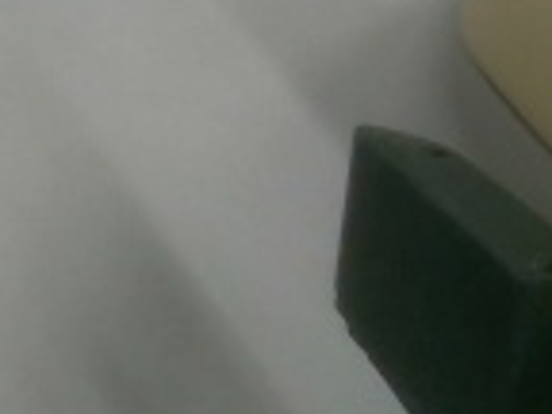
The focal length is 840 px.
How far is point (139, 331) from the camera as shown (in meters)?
0.145

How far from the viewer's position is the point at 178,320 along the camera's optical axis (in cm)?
14.8

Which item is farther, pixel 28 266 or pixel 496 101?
pixel 496 101

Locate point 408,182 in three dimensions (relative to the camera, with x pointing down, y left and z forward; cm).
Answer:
(-0.3, -1.3, 9.1)

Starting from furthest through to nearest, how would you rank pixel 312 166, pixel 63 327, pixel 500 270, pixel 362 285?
pixel 312 166
pixel 63 327
pixel 362 285
pixel 500 270

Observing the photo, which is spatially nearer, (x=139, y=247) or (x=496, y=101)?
(x=139, y=247)

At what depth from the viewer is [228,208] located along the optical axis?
0.513 ft

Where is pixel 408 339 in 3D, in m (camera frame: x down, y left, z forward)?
(0.013, -0.013, 0.092)

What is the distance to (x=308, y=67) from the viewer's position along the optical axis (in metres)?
0.170

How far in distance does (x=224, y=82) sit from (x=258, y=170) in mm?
19

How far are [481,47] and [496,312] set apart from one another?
96mm

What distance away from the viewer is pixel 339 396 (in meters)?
0.152

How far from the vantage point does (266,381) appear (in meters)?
0.150

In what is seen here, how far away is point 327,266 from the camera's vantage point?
0.520 feet

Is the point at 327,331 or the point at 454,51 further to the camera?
the point at 454,51

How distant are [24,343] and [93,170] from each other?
1.32 inches

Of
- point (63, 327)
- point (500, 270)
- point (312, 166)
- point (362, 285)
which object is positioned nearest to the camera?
point (500, 270)

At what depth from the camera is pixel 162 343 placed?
14.6 cm

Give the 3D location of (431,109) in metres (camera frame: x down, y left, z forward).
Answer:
(-0.019, -0.029, 0.174)

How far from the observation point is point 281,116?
165mm

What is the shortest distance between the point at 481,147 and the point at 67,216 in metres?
0.081

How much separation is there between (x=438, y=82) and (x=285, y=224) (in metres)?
0.045

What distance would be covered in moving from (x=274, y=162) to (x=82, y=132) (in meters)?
0.036
